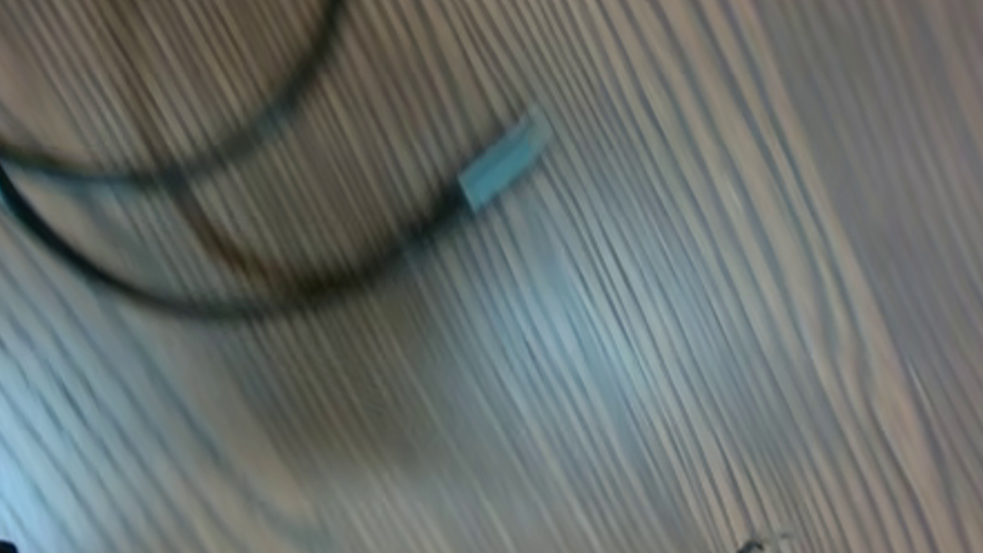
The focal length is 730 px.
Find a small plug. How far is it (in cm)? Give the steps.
Pixel: (507, 161)
Edge pixels: (464, 197), (546, 125)
Size in pixels = sqrt((546 - 464)^2 + (197 - 125)^2) = 109 px
Actual size: about 2.8 cm
Depth = focal length * actual size / size in pixels = 730 * 2.8 / 109 = 18.8 cm
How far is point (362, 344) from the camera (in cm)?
19.2
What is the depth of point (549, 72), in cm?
18.1
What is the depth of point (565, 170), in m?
0.186
